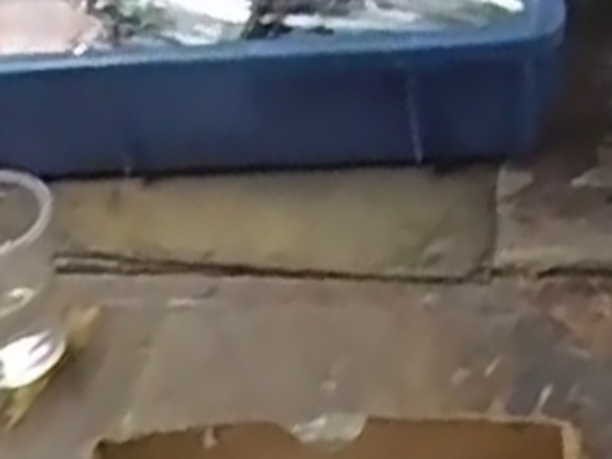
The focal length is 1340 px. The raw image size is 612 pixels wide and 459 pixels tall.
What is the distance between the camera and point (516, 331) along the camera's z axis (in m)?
0.57

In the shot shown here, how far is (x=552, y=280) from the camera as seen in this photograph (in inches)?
22.95

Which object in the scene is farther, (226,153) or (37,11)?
(37,11)

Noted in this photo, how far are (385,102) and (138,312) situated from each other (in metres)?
0.15

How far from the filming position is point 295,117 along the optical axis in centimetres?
64.9

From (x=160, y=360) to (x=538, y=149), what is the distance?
0.21 m

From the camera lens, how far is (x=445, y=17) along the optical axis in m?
0.62

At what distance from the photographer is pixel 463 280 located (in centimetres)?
59.6

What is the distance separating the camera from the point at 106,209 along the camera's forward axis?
0.66m

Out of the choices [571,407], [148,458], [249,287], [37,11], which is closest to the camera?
[148,458]

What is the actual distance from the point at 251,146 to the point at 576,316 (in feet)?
0.62

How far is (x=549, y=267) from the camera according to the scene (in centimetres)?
58.9

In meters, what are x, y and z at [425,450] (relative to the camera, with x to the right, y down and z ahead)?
(0.038, 0.070, 0.432)

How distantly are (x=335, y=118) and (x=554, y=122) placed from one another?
0.11 metres

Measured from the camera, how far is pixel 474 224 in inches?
24.29

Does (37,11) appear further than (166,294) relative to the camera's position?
Yes

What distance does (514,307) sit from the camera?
1.905 ft

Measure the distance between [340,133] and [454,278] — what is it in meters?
0.10

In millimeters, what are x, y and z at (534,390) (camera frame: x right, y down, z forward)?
(91, 64, 541)

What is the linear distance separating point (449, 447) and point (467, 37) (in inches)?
9.38

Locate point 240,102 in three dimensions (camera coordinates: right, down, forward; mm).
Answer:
(-32, -62, 648)

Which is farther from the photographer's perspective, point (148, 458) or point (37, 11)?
point (37, 11)

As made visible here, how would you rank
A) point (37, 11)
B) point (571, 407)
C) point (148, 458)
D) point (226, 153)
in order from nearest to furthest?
point (148, 458)
point (571, 407)
point (226, 153)
point (37, 11)
